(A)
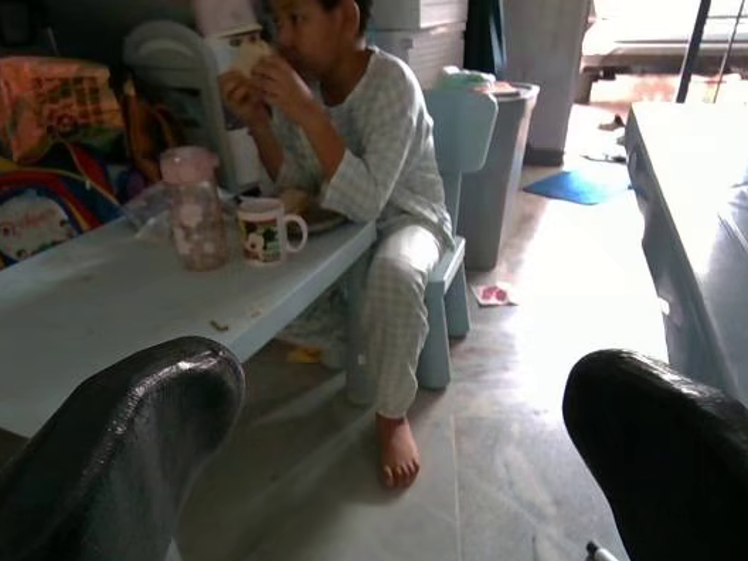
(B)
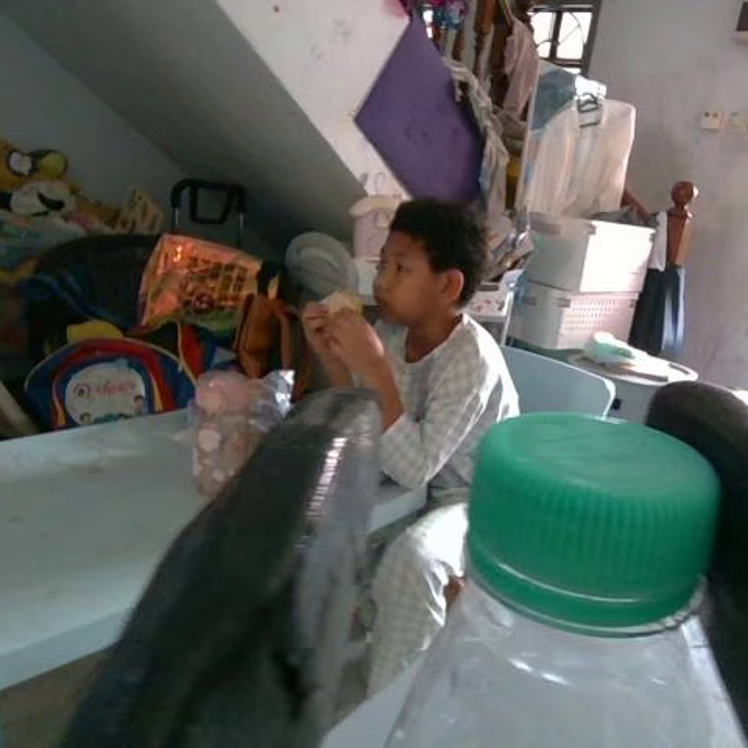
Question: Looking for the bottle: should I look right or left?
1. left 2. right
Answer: 2.

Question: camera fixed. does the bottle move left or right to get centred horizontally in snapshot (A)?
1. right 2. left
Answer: 1.

